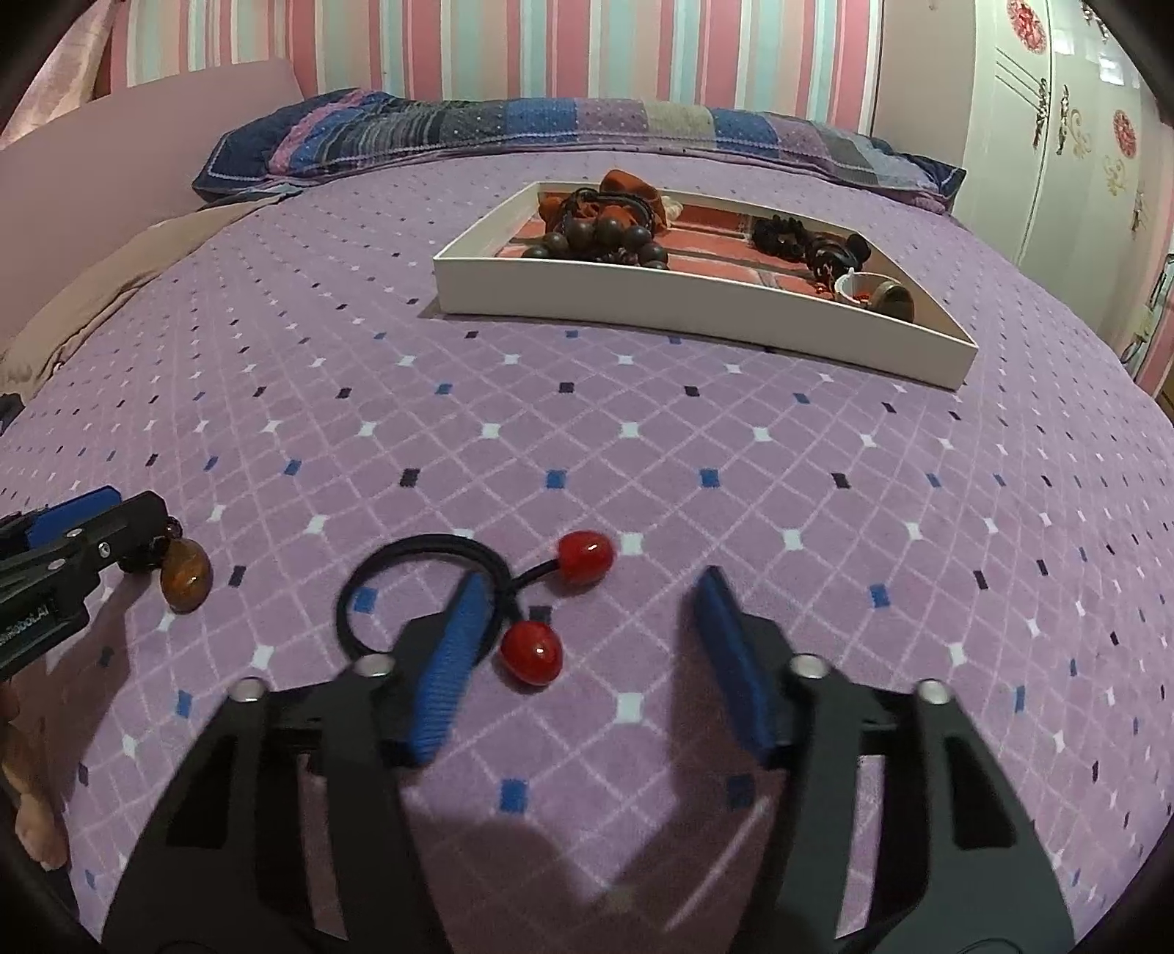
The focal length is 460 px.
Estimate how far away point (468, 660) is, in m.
0.093
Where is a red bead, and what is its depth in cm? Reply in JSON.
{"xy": [585, 551], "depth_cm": 11.9}
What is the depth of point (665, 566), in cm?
12.9
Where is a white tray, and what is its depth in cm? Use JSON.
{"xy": [475, 282], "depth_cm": 22.6}
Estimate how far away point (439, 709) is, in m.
0.072
